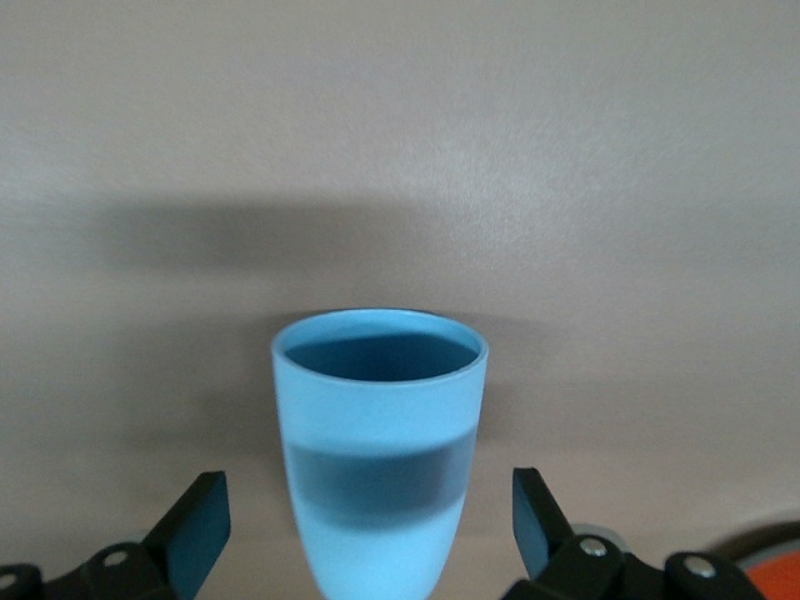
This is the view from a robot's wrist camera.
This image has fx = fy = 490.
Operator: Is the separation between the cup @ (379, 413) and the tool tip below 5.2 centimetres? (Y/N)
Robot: Y
